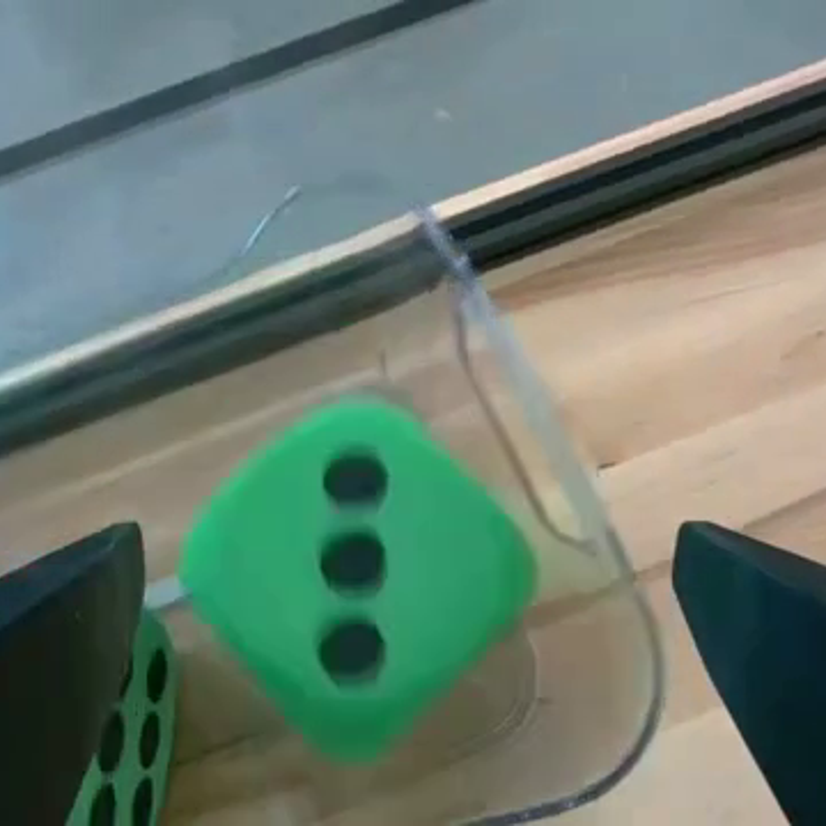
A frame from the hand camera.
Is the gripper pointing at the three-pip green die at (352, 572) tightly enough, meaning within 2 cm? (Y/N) N
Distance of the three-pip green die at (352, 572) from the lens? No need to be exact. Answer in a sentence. The three-pip green die at (352, 572) has a depth from the camera of 18 cm.
